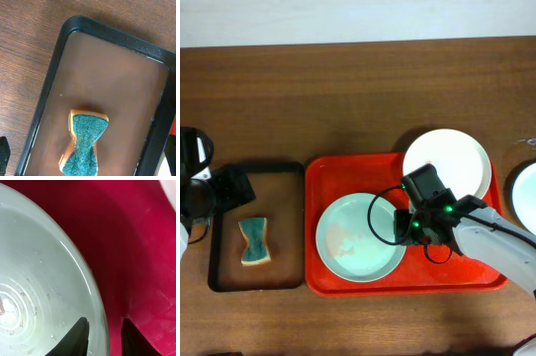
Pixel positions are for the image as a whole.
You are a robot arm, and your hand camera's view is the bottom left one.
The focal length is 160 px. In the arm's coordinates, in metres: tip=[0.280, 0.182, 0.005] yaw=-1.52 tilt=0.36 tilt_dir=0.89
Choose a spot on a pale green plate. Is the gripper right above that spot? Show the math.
Pale green plate: pixel (12, 278)
Spot straight below the gripper: (106, 318)
Gap right in the image ≈ -0.074 m
Gap up in the image ≈ 0.021 m
Image right, in the arm's axes = (cos(yaw), sin(yaw)) = (cos(-1.52), sin(-1.52)) = (0.051, -0.999)
Image up, in the arm's axes = (-sin(yaw), cos(yaw)) = (0.999, 0.051)
Move = gap right * image right + gap up * image up = -0.074 * (0.051, -0.999) + 0.021 * (0.999, 0.051) = (0.017, 0.075) m
Goal = tip + move = (0.280, 0.182) + (0.017, 0.075) = (0.297, 0.257) m
Length of the move = sqrt(0.017^2 + 0.075^2) = 0.077 m
Lined up (within 0.02 m)? 0.077 >= 0.02, so no
